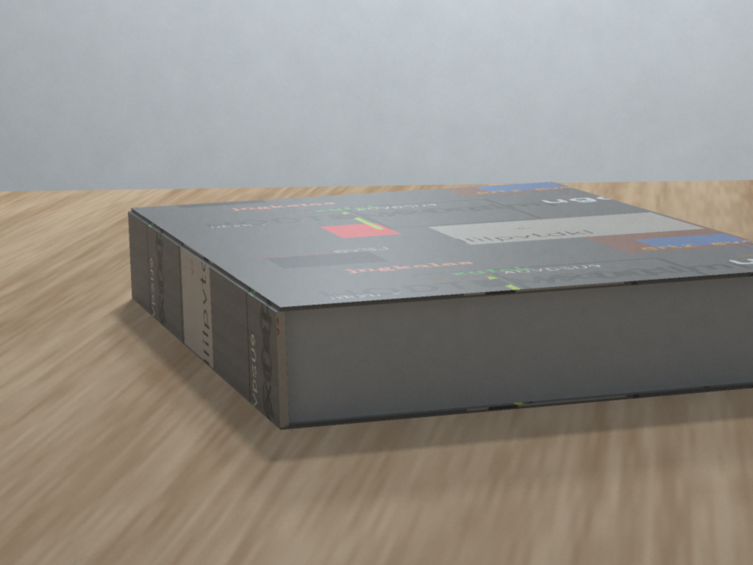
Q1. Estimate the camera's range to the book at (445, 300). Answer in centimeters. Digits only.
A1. 51.2

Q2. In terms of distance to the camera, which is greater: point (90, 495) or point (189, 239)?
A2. point (189, 239)

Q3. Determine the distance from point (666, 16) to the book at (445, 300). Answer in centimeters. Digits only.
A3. 255.1

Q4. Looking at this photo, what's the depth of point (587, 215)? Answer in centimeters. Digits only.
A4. 63.6

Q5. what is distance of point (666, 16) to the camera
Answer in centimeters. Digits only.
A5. 301.3

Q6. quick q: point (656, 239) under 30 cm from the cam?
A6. No

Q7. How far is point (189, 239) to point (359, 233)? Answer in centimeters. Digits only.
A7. 4.5

